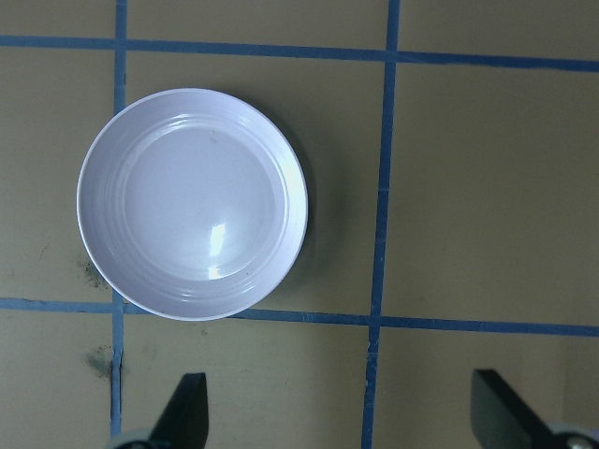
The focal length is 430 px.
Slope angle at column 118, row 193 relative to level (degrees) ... 23
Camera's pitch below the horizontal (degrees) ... 85
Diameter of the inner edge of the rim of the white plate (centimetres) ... 19.2
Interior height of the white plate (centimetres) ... 2.3
